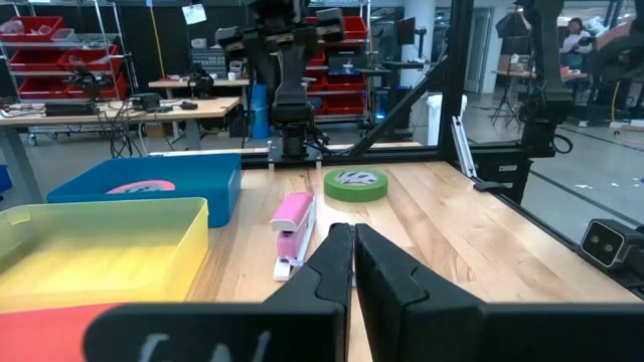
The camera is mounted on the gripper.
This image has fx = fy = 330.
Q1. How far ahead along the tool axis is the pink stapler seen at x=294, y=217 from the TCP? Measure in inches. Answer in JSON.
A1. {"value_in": 8.6}

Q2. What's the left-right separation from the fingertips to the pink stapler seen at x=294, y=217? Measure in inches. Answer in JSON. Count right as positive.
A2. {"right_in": -1.7}

